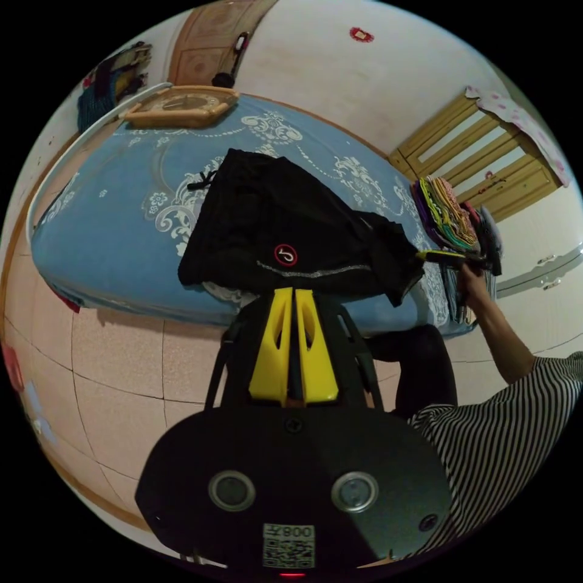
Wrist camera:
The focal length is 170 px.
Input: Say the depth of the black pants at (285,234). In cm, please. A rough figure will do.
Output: Approximately 30cm.
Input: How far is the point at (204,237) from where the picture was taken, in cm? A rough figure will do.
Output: About 23cm from the camera.
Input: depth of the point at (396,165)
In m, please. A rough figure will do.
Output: That's 1.62m.
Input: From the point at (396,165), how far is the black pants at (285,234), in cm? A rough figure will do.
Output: I'd say 253cm.
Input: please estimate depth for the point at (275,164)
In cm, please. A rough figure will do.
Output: Estimated at 31cm.
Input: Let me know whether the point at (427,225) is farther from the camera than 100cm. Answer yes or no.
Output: no
